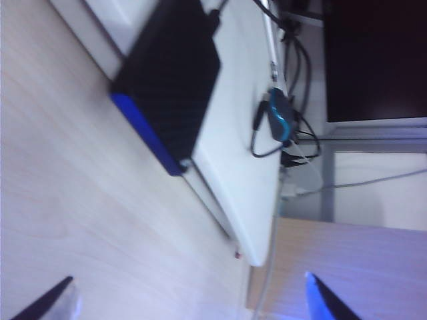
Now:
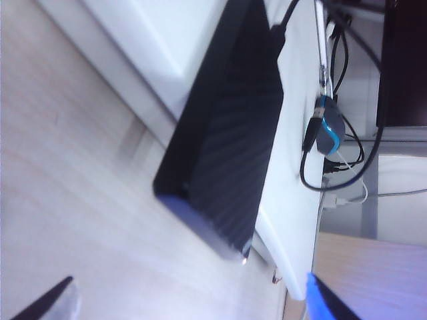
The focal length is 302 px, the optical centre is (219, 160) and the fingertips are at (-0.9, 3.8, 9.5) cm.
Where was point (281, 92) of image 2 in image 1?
[218, 61]
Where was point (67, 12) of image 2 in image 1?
out of view
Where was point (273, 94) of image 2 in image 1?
[210, 60]
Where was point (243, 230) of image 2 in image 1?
[182, 149]
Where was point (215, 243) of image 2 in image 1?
[157, 148]
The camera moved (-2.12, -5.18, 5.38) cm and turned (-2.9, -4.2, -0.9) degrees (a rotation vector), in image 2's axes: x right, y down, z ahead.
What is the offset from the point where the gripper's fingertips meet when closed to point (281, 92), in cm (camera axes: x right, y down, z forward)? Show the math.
Same point in image 1: (218, 61)
Lens distortion: small
Without the rotation = (218, 61) rotated by (2.9, 4.2, 0.9) degrees = (242, 44)
Disparity in y = 44 - 92 = -48 px
Pixels from centre = 44 - 160 = -116 px
Depth = (focal length × move down - pixels from centre × move ahead) / disparity = (302 × (-5.18) - (-116) × 5.38) / (-48) = (-1564.36 - (-624.08)) / (-48) = -940.28 / (-48) = 19.6 cm
Right of the camera = (x - centre x) × depth / focal length = (281 - 219) × 19.6 / 302 = 4.0 cm
Down from the camera = (y - centre y) × depth / focal length = (92 - 160) × 19.6 / 302 = -4.4 cm
Offset = (right, down, depth) - fingertips = (4.0, -4.4, 19.6) - (-0.9, 3.8, 9.5) = (4.9, -8.2, 10.1) cm
Would the fingertips close on that exact spot? no
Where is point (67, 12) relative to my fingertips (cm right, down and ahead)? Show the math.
Same point in image 1: out of view, so can't triangulate
Estimated depth ≈ 11.8 cm
Right of the camera = (x - centre x) × depth / focal length = (67 - 219) × 11.8 / 302 = -5.9 cm
Down from the camera = (y - centre y) × depth / focal length = (12 - 160) × 11.8 / 302 = -5.8 cm
Offset = (right, down, depth) - fingertips = (-5.9, -5.8, 11.8) - (-0.9, 3.8, 9.5) = (-5.0, -9.6, 2.3) cm
Would the fingertips close on that exact spot? no
